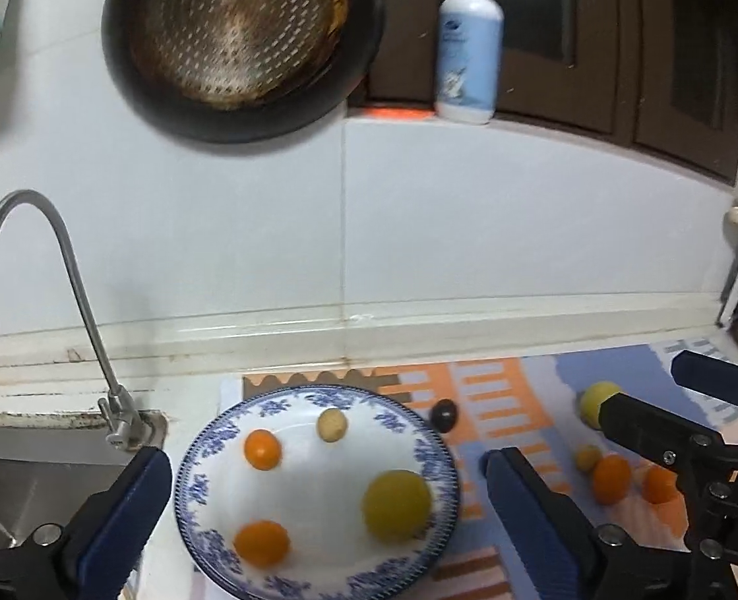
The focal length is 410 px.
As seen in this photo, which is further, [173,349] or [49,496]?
[173,349]

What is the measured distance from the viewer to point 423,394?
38.8 cm

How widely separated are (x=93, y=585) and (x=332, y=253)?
0.35 metres

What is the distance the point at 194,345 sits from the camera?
38.4 centimetres

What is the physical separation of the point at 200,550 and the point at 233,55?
0.35 m

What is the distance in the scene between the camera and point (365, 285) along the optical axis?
0.41 meters

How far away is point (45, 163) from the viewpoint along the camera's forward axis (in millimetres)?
269

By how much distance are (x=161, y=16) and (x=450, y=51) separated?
0.814ft

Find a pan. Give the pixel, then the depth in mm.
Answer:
(242, 22), 228 mm

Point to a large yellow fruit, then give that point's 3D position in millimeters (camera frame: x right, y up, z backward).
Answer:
[398,505], at (21, -130, -234)

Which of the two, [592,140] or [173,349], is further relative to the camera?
[592,140]

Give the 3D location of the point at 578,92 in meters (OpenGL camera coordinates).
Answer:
(0.264, 0.261, -0.409)

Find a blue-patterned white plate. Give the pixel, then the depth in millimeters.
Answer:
[212, 451], 297 millimeters

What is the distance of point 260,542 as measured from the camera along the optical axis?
0.22 metres

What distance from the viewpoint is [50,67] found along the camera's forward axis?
22.8 centimetres

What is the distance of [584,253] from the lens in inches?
17.44

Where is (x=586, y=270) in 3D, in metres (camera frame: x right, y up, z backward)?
(0.274, 0.042, -0.457)

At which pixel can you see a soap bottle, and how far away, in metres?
[469, 42], 0.310 metres

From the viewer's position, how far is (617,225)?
43.2cm

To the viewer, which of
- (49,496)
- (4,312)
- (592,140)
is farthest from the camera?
(592,140)

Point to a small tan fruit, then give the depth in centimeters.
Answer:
(332,424), 32.1 centimeters

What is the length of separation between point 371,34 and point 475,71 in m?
0.11
